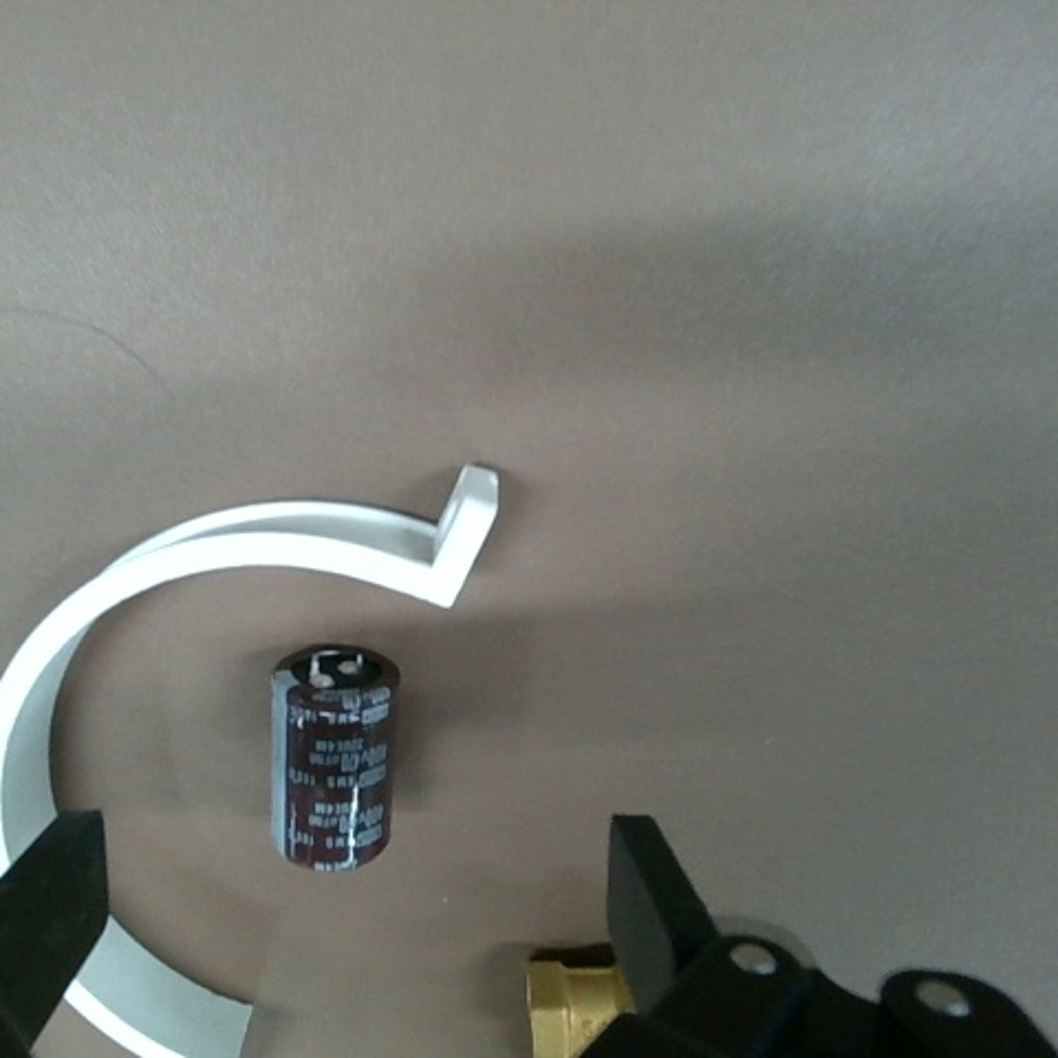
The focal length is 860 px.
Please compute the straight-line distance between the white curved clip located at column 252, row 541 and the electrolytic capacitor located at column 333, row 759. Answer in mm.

53 mm

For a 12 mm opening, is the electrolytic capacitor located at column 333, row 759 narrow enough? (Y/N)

N

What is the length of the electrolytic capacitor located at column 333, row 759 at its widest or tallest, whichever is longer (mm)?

53 mm

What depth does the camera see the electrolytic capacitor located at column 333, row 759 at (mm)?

192 mm

